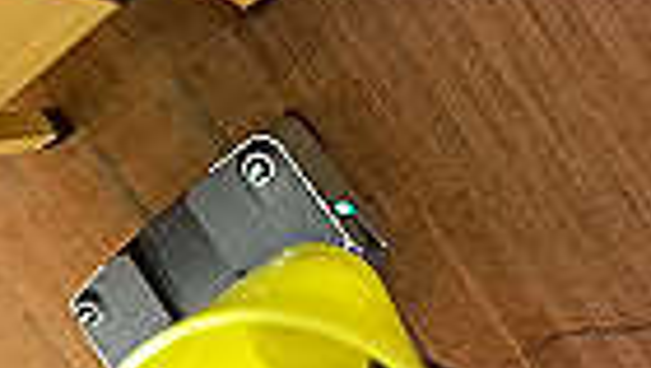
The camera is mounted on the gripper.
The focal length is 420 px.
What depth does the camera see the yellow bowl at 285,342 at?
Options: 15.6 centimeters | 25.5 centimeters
15.6 centimeters
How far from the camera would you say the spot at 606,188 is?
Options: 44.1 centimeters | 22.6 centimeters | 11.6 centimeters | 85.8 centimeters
85.8 centimeters
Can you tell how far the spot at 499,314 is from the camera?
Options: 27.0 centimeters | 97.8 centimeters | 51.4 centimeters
97.8 centimeters
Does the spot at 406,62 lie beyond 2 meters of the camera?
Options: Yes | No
No
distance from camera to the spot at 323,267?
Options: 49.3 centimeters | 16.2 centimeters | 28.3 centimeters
16.2 centimeters
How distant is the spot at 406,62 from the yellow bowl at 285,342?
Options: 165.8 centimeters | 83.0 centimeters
83.0 centimeters
